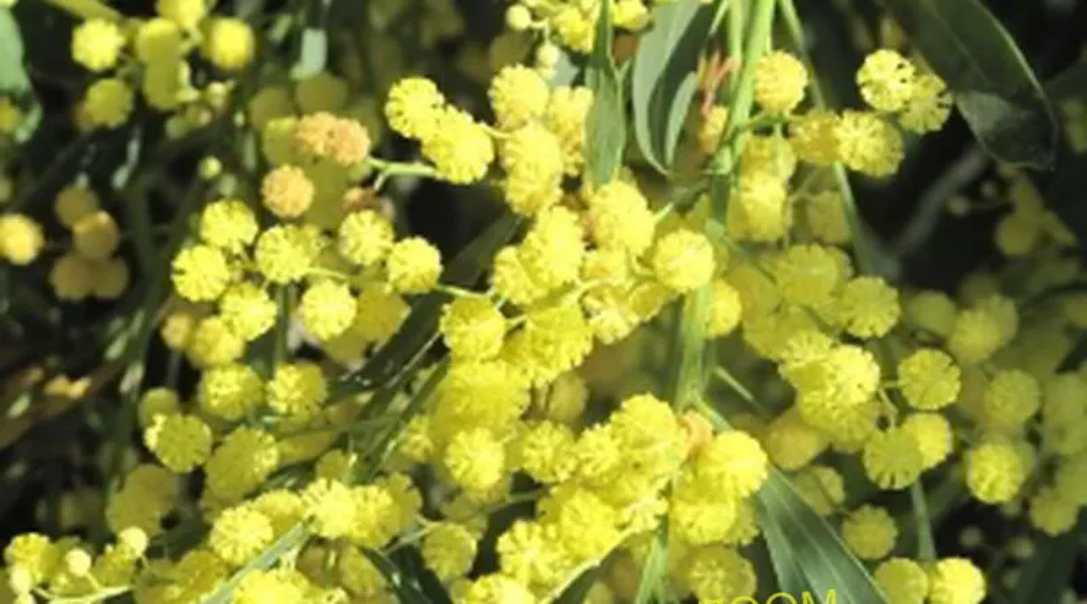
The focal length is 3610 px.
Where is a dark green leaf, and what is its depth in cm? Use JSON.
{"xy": [430, 311], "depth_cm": 46.8}
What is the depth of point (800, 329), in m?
0.456
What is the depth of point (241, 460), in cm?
46.2
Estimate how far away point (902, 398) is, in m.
0.470
